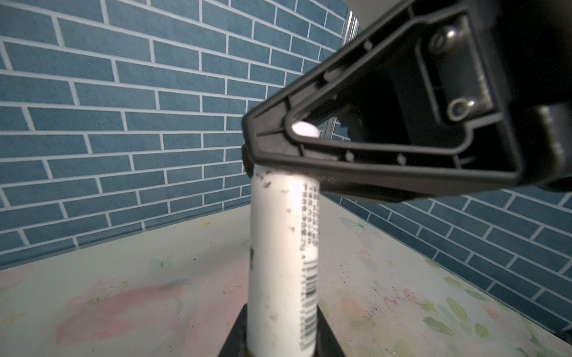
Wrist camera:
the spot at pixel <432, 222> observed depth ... 58.6 cm
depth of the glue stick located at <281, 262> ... 6.3 cm
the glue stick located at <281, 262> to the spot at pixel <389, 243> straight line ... 62.6 cm
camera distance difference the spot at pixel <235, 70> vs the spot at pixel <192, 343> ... 19.2 cm
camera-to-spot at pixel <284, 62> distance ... 56.5 cm
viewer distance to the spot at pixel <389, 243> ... 58.7 cm
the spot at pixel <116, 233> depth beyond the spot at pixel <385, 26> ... 41.8 cm
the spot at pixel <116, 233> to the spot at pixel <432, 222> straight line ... 84.9 cm
